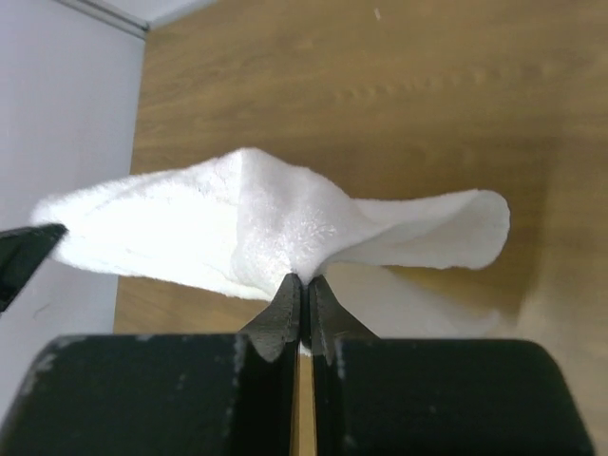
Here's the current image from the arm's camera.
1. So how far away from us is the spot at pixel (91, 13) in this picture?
It's 70.6 centimetres away.
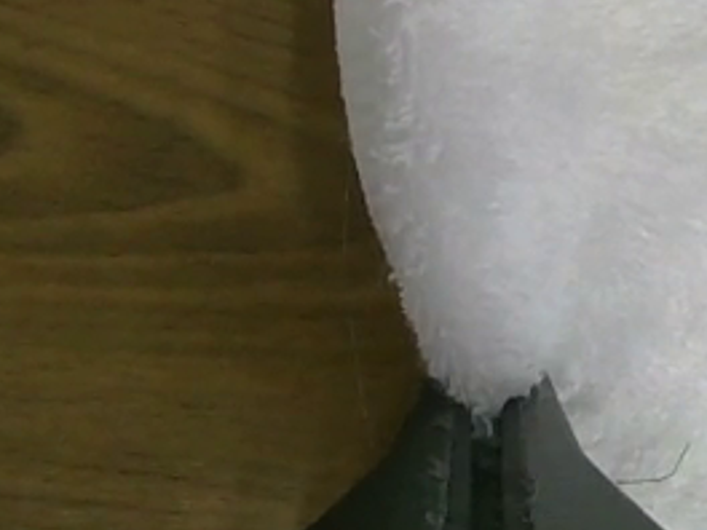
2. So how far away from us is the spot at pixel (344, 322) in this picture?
It's 14.9 centimetres away.
